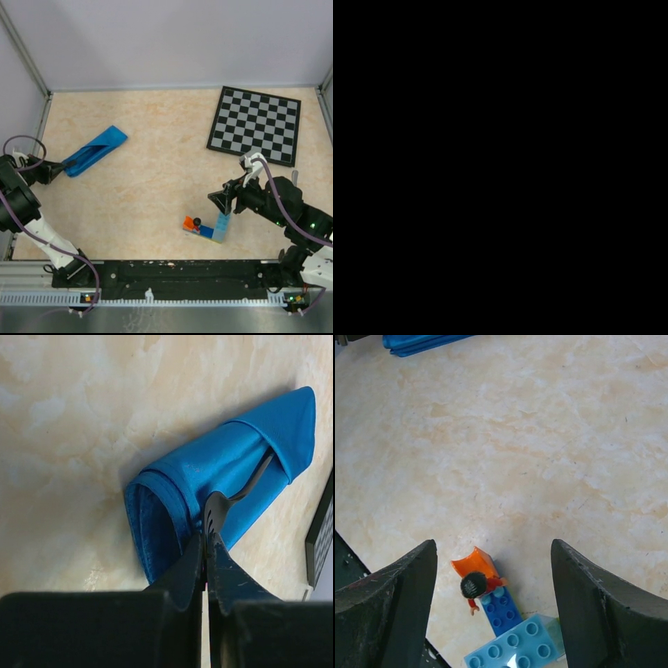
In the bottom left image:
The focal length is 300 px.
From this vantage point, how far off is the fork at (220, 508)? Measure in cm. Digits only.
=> 17.0
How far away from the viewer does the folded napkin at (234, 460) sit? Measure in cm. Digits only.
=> 18.9
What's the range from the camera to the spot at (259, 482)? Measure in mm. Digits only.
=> 227
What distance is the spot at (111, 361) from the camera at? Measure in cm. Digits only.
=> 12.3
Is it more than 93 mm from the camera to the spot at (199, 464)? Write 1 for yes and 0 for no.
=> 1
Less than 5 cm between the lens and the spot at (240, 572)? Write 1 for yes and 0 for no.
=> 0
